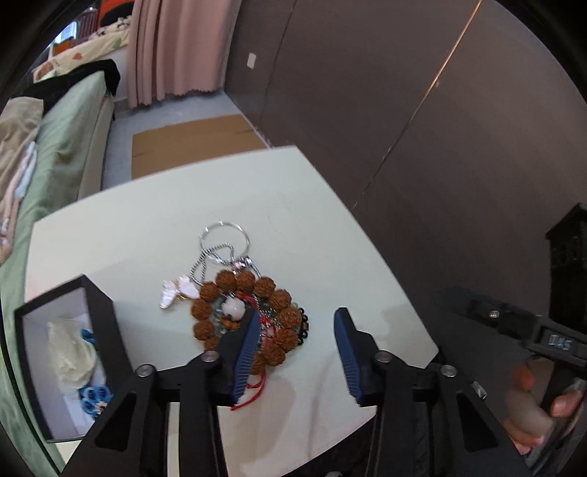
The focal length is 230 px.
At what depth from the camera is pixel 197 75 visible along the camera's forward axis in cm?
104.5

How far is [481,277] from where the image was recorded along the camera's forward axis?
408 millimetres

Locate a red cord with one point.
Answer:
(262, 384)

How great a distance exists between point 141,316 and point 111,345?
0.155ft

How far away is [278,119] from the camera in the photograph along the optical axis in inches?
35.84

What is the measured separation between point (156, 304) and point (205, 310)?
0.173 feet

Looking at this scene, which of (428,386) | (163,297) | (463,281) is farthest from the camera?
(463,281)

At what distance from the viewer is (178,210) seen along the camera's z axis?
0.226 metres

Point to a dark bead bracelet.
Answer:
[303,327]

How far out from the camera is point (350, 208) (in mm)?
746

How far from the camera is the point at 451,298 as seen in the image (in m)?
0.126

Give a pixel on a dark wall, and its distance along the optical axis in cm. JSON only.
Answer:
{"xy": [404, 110], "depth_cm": 44.3}

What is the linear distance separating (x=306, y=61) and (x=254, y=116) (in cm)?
52.3

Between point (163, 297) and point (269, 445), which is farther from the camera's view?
point (163, 297)

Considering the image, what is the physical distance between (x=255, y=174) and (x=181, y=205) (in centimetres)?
10.7

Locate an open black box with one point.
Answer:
(103,323)

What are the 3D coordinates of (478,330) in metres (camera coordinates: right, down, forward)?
(0.493, 0.202, 0.436)

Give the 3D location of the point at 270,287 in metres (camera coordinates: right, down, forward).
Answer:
(-0.021, 0.028, 0.188)

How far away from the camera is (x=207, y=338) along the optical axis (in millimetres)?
163

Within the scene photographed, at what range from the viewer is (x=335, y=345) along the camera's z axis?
0.196 metres

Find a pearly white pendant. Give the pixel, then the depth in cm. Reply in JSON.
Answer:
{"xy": [176, 292], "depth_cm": 18.3}

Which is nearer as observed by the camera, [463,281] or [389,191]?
[463,281]

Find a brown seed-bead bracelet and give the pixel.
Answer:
(257, 288)
